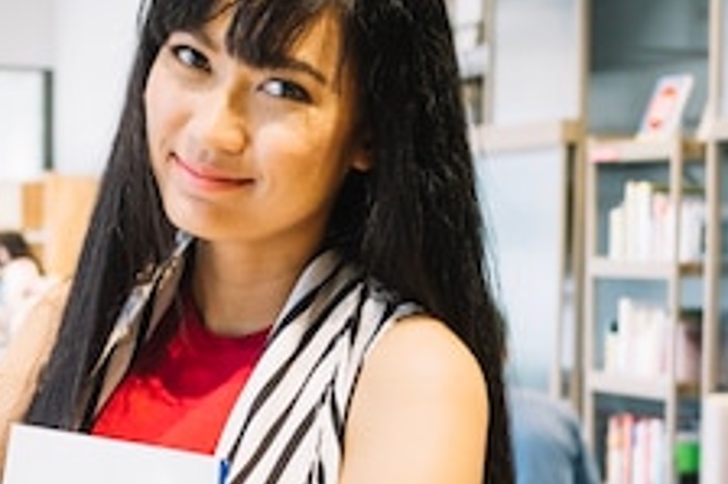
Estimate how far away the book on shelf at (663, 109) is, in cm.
955.5
